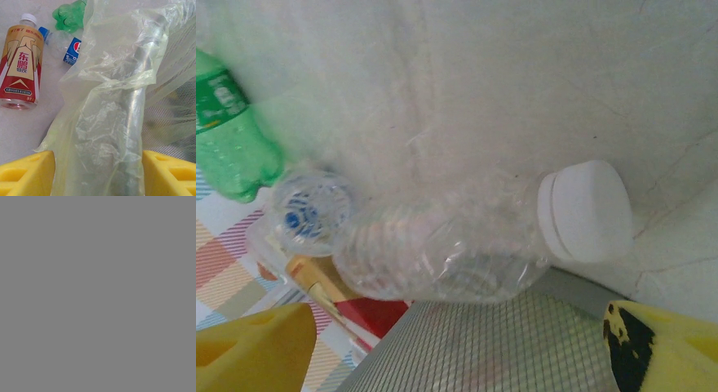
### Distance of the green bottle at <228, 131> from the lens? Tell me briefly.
It's roughly 24.4 cm from the lens.

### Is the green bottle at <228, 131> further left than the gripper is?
yes

